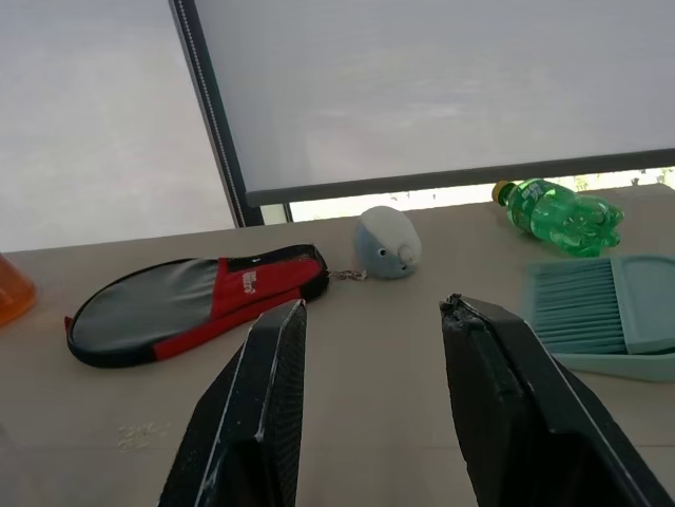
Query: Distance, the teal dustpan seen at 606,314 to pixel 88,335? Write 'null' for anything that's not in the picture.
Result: 46.0 cm.
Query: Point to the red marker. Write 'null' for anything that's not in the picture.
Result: null
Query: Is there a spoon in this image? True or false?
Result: False.
